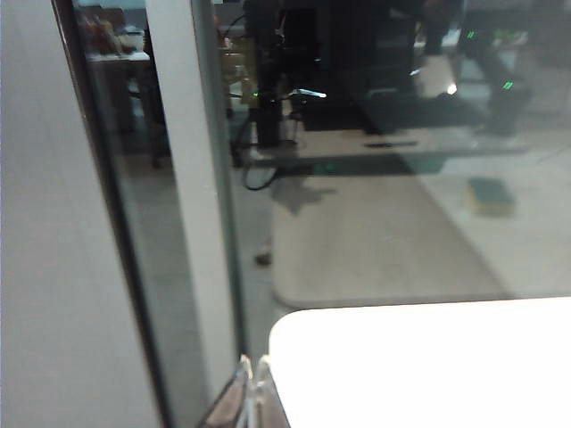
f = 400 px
How far does the arm still need to advance before the fingertips are even with the frame bar at [193, 178], in inches? Just the number.
10.9
From the jaws, how far left or right is the frame bar at [193, 178], in inches? Just the number. Use signs: + is right.
-3.4
